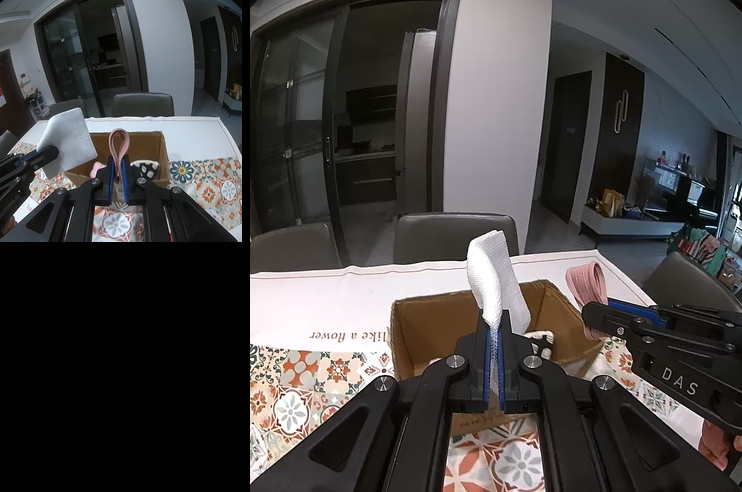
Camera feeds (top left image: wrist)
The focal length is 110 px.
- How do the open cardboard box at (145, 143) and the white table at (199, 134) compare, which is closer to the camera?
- The open cardboard box, it seems.
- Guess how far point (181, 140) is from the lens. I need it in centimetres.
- It's about 42.8 centimetres away.
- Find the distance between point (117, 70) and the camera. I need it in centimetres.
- Depth: 308.3 centimetres.
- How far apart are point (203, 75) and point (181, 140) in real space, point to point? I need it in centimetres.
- Just about 327.8 centimetres.
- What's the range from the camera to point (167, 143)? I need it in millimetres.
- Point (167, 143) sits about 435 millimetres away.
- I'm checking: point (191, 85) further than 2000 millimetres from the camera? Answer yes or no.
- no
